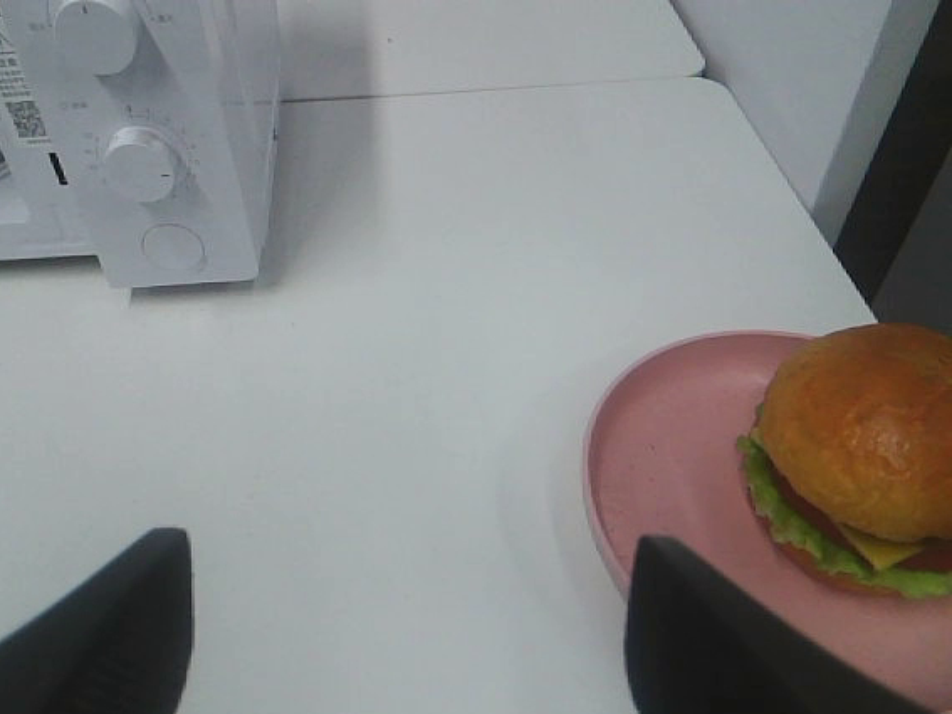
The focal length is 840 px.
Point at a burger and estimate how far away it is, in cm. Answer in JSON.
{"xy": [855, 459], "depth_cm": 33.8}
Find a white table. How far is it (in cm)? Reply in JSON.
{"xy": [415, 387], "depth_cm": 46.6}
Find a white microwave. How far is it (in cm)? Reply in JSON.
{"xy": [182, 152], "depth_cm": 44.8}
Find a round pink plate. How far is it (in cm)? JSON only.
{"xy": [667, 456], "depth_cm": 42.4}
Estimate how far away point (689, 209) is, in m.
0.555
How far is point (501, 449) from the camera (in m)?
0.434
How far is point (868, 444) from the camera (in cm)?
33.6
